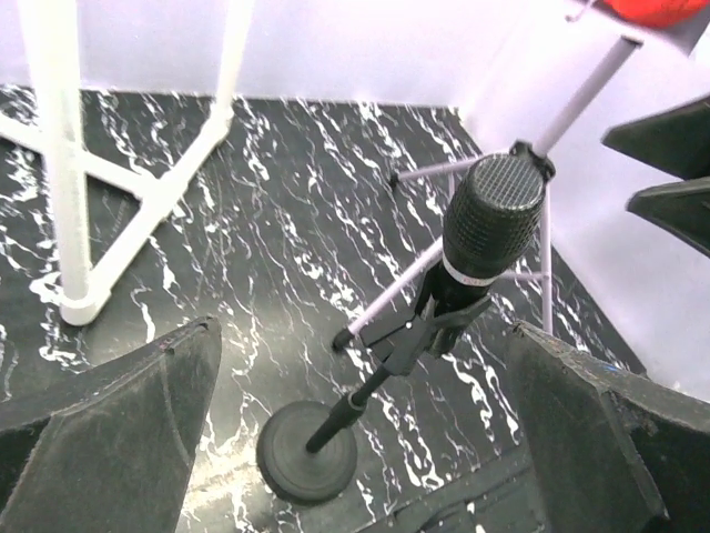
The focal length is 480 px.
<question>How far is the spot at (215, 166) from where the picture was taken? No need to be exact. Tell me briefly.</question>
<answer>Depth: 73 cm.</answer>
<question>How do the spot at (697, 307) and the spot at (624, 412) compare, which is closer to the camera? Tell me briefly.</question>
<answer>It looks like the spot at (624, 412) is nearer.</answer>
<question>Which sits in front relative to the camera, the spot at (307, 339) or the spot at (281, 181)? Tell me briefly.</question>
<answer>The spot at (307, 339) is closer.</answer>
